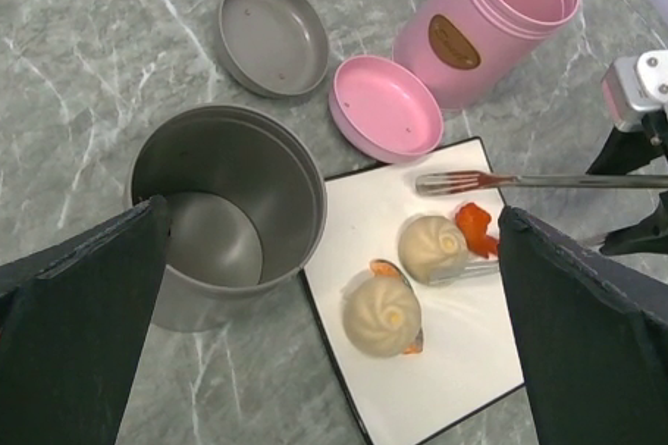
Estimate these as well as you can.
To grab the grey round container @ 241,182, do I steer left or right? Left
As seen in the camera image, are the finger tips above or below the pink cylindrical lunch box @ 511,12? Below
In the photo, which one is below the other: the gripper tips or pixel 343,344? Pixel 343,344
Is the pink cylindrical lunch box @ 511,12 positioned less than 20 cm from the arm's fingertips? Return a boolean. False
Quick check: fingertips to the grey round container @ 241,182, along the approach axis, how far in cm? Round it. 16 cm
